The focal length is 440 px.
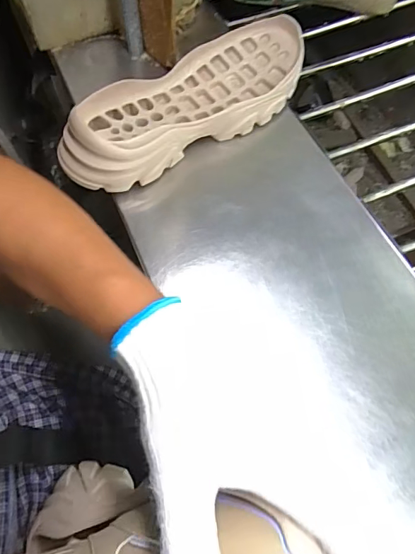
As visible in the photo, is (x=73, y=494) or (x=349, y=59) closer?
(x=73, y=494)

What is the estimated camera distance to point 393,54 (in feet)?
2.56

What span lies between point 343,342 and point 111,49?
0.45 metres

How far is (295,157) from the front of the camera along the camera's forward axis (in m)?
0.50

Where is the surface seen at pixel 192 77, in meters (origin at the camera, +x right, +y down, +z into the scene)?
(-0.018, -0.240, 0.496)

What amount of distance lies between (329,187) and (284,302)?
146 mm

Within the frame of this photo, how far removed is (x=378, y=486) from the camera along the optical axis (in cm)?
36.8

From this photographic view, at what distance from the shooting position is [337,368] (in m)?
0.40

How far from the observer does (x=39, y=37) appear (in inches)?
19.64

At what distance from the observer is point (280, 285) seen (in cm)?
43.0

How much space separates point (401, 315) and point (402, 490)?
139 mm

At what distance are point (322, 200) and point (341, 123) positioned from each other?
0.42m

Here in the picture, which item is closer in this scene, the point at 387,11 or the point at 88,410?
the point at 88,410

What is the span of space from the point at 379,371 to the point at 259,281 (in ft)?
0.42

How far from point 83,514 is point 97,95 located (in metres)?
0.38

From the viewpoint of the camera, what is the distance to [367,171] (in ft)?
2.60

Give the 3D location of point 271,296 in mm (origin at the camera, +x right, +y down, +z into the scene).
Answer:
(60, 15, 425)

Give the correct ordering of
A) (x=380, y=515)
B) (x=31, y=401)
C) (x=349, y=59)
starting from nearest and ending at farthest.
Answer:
(x=380, y=515) < (x=31, y=401) < (x=349, y=59)

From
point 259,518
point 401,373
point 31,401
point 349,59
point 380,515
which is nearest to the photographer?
point 259,518

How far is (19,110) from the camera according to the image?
34.57 inches

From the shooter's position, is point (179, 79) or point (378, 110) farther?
point (378, 110)

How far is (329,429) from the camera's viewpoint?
38.5 cm

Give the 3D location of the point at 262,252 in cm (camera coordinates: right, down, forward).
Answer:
(5.4, -2.8, 44.2)
